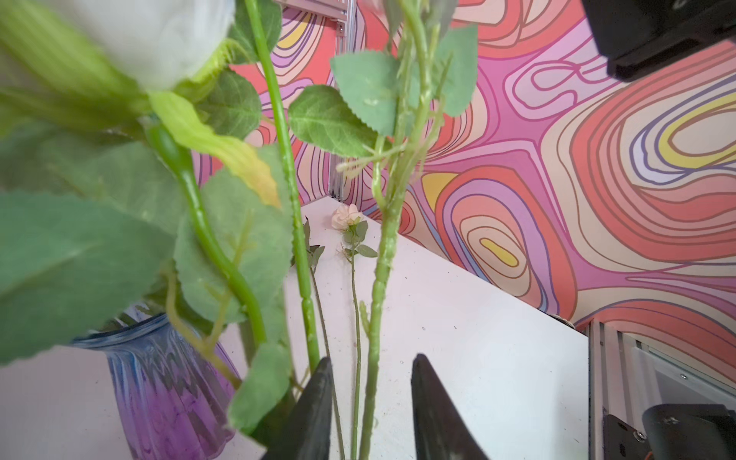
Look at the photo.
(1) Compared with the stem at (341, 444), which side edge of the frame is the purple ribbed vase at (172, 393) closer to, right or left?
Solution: left
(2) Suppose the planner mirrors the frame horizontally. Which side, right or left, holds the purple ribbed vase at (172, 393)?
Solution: right
